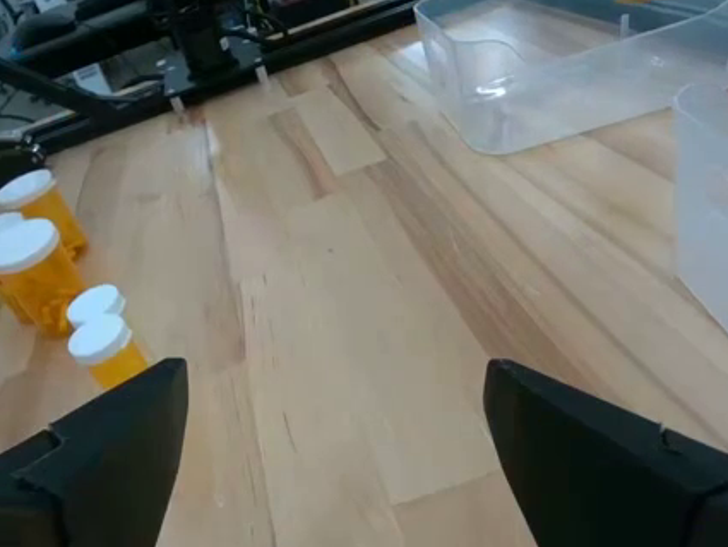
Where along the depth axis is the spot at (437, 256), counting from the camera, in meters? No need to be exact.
0.32 meters
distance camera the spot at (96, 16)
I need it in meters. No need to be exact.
0.83 meters
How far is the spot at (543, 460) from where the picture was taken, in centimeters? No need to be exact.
9 centimeters
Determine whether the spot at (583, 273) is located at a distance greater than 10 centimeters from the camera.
yes
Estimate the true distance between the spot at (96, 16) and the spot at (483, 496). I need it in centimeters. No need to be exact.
92 centimeters
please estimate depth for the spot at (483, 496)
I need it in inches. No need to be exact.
8 inches
